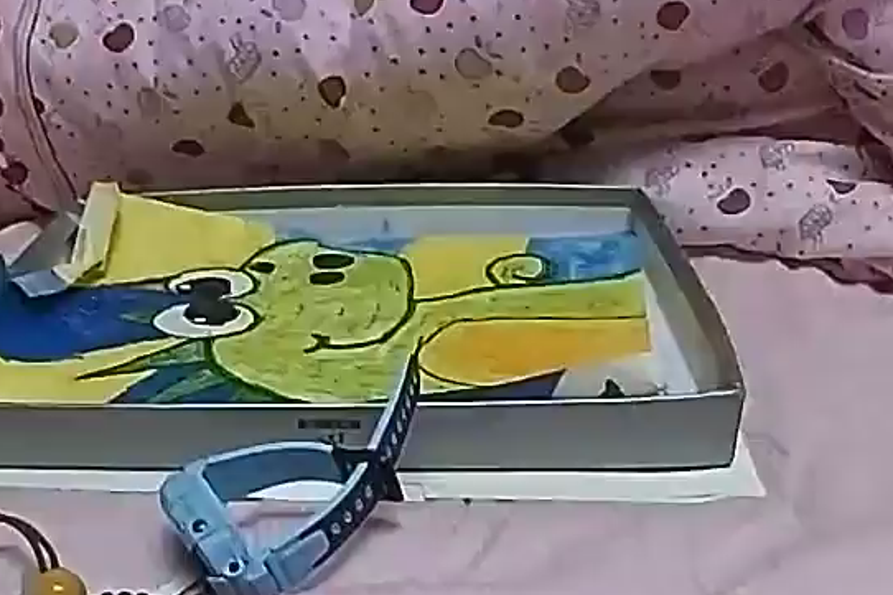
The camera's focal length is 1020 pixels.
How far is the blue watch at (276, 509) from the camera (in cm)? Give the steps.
True span ~ 7.7 cm
Edges: (192, 549), (401, 452)
Apparent span = sqrt((401 - 192)**2 + (549 - 452)**2) = 230 px
Distance = focal length * true span / apparent span = 1020 * 7.7 / 230 = 34.1 cm
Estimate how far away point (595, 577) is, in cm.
33.0
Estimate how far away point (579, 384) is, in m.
0.37
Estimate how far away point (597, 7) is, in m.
0.50
